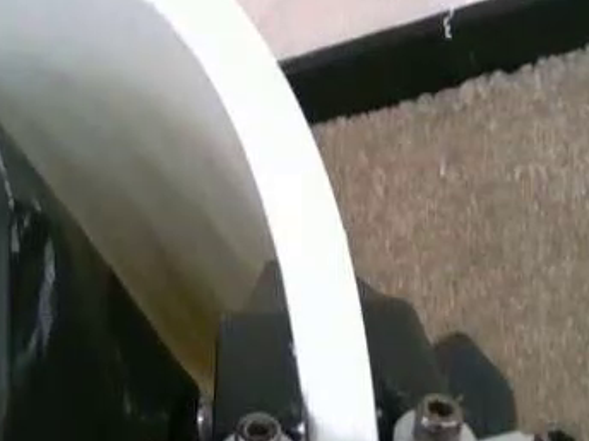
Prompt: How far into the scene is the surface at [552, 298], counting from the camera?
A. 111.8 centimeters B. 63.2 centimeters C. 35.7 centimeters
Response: C.

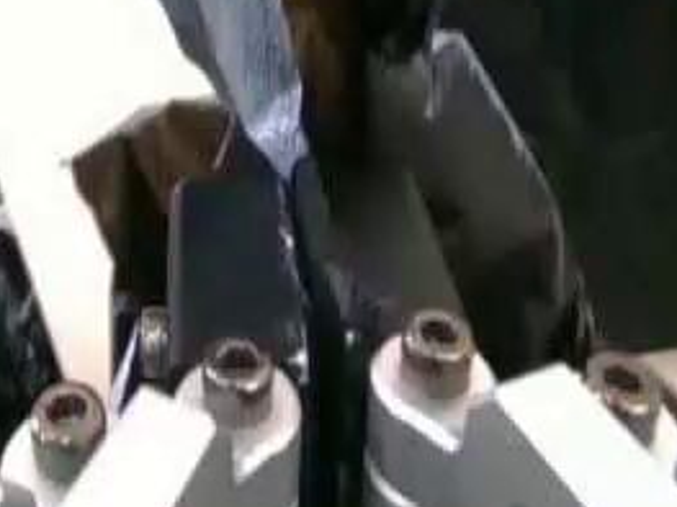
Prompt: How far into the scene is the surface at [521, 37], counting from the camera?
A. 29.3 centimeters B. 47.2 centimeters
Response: B.

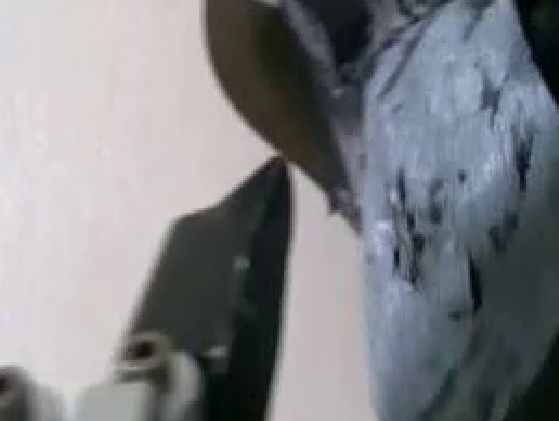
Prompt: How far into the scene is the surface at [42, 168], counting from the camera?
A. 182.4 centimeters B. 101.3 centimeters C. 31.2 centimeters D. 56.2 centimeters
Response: C.

